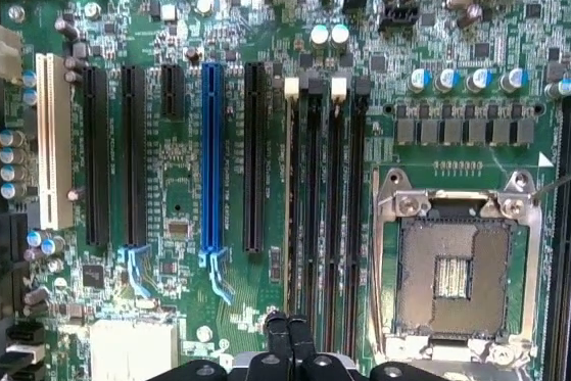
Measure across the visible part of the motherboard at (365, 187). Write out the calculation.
True span ≈ 27.2 cm
Endpoints: (3, 187), (569, 187)
Span in pixels = 569 − 3 = 566 px
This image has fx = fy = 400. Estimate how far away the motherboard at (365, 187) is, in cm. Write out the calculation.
Depth = focal length × true span ÷ span in pixels = 400 × 27.2 ÷ 566 = 19.2 cm
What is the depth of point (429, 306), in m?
0.192
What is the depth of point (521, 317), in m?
0.189
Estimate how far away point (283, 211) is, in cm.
19.9
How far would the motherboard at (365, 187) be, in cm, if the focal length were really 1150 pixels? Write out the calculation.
Depth = focal length × true span ÷ span in pixels = 1150 × 27.2 ÷ 566 = 55.3 cm
